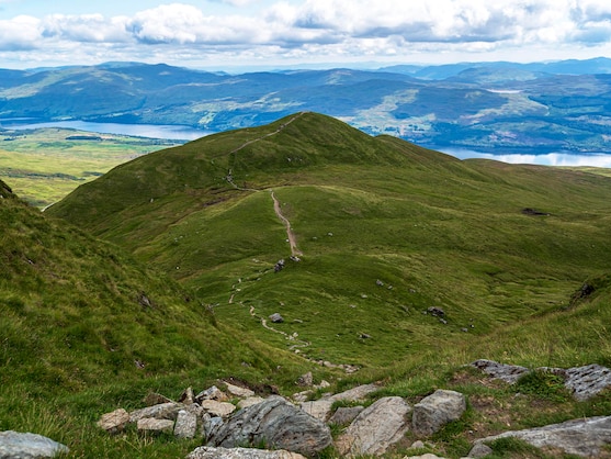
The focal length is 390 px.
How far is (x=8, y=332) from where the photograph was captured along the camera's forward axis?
1479 cm

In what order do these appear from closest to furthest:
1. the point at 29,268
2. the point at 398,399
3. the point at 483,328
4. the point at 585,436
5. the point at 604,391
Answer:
1. the point at 585,436
2. the point at 604,391
3. the point at 398,399
4. the point at 29,268
5. the point at 483,328

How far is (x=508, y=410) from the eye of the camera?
40.2 ft

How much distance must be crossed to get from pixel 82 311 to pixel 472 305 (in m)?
65.0

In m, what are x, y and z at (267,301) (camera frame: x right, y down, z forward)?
(-5.44, 10.24, 54.76)

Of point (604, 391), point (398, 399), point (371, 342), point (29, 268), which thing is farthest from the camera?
point (371, 342)

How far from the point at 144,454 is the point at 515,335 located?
80.6 feet

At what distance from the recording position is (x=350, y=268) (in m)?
70.5

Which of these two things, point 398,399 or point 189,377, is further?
point 189,377

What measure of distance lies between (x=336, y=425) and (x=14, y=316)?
47.2ft

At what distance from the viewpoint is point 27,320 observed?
17.0 meters

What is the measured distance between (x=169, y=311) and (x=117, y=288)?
3.96 metres

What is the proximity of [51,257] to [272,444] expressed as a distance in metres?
20.7

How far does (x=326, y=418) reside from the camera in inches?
579

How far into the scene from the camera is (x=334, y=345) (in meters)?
43.1

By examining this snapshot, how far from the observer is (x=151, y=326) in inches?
926

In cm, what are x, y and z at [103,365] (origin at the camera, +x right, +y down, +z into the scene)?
(-925, 623, 1757)

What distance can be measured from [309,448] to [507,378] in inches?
347

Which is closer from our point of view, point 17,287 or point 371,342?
point 17,287

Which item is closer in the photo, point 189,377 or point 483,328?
point 189,377

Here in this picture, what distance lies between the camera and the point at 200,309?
33109mm

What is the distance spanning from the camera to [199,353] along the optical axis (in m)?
23.6

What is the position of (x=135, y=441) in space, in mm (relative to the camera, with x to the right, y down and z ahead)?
(-4210, 5265, 9503)
